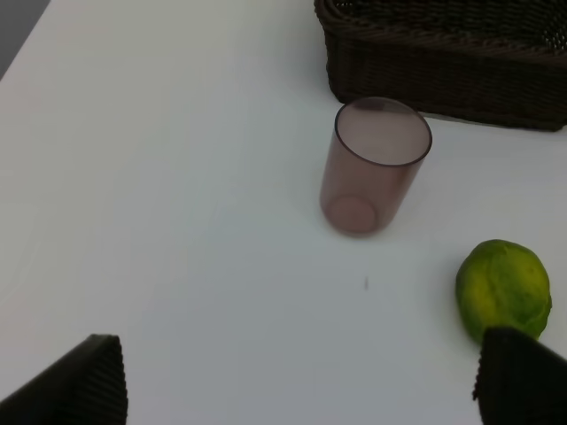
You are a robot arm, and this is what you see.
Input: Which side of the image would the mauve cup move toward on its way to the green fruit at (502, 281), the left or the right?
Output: right
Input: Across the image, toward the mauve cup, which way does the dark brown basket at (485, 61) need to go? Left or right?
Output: left
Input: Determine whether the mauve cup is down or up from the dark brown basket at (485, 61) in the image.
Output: down
